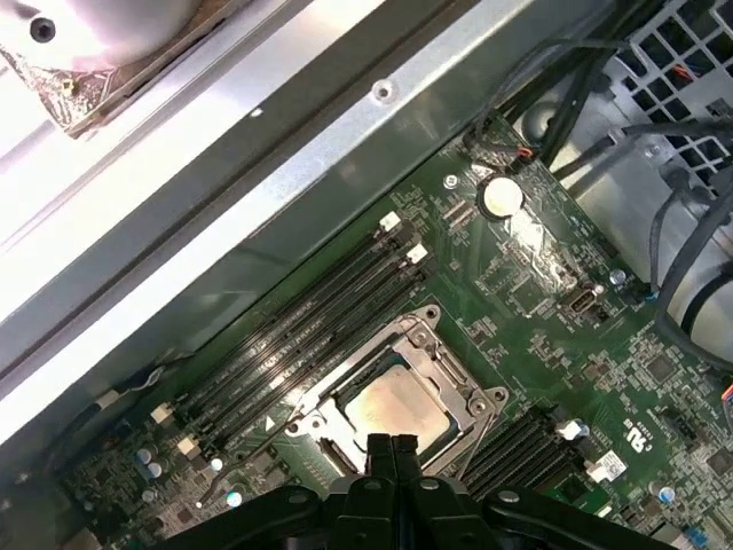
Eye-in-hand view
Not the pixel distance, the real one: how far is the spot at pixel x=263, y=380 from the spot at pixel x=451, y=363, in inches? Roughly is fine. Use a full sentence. The vector from the spot at pixel x=263, y=380 to the spot at pixel x=451, y=363 has a length of 4 in.
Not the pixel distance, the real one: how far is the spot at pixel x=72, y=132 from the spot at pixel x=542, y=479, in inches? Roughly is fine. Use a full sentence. The vector from the spot at pixel x=72, y=132 to the spot at pixel x=542, y=479 has a length of 13 in.
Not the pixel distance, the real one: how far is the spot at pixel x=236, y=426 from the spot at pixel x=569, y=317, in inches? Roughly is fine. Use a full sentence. The vector from the spot at pixel x=236, y=426 to the spot at pixel x=569, y=317 has a length of 7 in.
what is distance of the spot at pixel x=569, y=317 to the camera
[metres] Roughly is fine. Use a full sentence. The distance between the lens and the spot at pixel x=569, y=317 is 0.24 m.
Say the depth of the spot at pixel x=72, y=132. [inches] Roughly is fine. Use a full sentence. The distance from the camera to the spot at pixel x=72, y=132 is 10 in.
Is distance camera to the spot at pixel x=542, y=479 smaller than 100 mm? No.
